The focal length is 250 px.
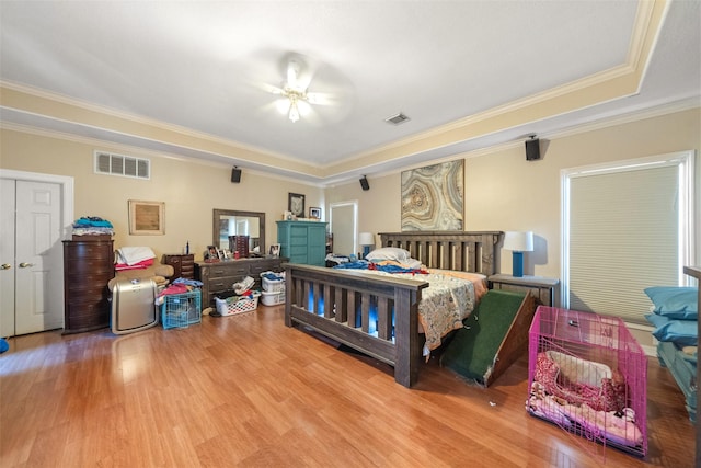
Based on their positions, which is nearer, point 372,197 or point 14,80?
point 14,80

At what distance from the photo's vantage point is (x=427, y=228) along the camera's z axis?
416 cm

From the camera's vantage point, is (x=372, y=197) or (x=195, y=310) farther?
(x=372, y=197)

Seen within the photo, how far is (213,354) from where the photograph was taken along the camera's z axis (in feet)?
8.45

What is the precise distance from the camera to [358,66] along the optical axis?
226 cm

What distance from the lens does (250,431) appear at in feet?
5.18

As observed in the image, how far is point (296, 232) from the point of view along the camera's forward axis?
509 centimetres

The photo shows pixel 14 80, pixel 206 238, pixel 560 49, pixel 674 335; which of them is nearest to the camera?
pixel 674 335

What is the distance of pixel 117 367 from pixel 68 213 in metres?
2.33

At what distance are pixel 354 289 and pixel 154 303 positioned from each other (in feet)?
9.30

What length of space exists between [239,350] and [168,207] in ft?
9.07

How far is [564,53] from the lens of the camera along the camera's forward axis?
6.74ft

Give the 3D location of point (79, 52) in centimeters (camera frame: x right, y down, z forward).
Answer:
(-228, -153, 207)

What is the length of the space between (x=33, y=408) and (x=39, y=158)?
118 inches

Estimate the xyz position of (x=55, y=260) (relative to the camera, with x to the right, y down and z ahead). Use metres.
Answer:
(-3.87, 0.34, 3.22)

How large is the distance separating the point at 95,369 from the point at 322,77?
3.47 meters

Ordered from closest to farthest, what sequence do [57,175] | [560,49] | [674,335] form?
[674,335] → [560,49] → [57,175]

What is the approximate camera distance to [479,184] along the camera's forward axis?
366 cm

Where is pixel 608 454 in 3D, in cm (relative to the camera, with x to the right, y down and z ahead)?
(149, 127, 142)

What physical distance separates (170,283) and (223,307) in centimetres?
87

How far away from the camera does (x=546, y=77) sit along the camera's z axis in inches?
93.8

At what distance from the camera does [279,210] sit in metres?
5.37

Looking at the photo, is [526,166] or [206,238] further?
[206,238]
